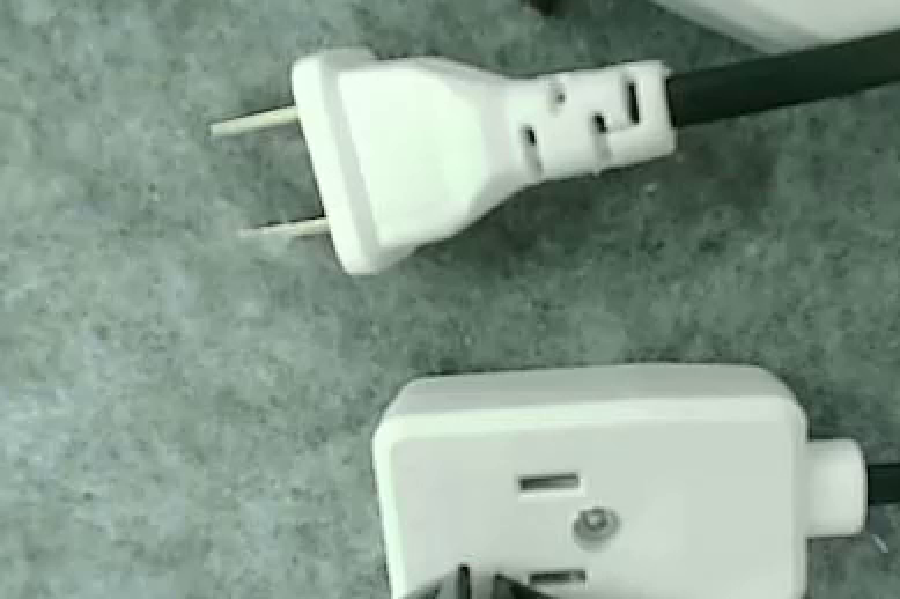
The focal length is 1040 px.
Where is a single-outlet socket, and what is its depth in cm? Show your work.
Pixel: (618, 493)
Edges: (378, 499), (868, 499)
Span in pixels = 868 - 378 = 490 px
True span: about 5.8 cm
Distance = focal length * true span / span in pixels = 1040 * 5.8 / 490 = 12.3 cm
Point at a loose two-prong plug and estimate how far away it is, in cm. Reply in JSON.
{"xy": [456, 130], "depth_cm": 10.9}
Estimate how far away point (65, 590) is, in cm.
14.0
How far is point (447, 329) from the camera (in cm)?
13.3
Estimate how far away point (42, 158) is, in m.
0.126
